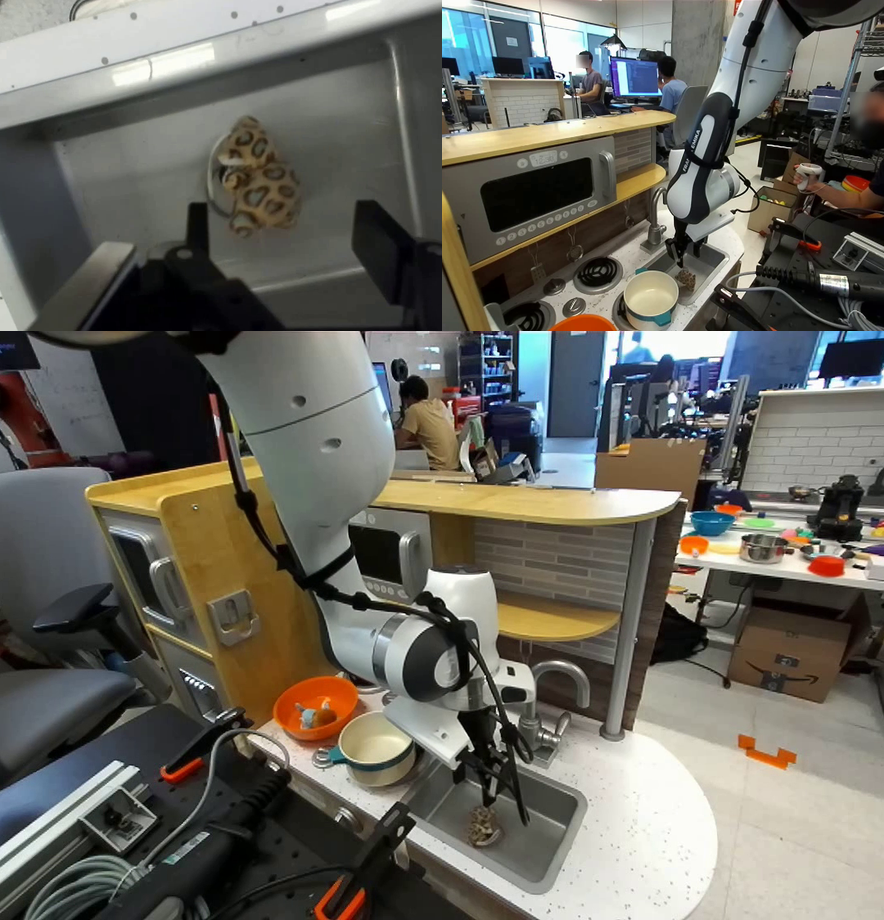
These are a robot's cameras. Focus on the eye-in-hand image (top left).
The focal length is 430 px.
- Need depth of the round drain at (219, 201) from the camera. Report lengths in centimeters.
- about 27.5 centimeters
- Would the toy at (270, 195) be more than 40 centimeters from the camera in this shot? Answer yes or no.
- no
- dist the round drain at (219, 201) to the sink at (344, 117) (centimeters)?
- about 9.1 centimeters
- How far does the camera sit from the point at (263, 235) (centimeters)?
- about 28.1 centimeters
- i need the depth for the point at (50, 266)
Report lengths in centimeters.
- about 24.3 centimeters
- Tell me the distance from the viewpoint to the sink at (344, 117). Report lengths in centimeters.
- about 25.6 centimeters
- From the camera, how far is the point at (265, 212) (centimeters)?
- about 23.7 centimeters
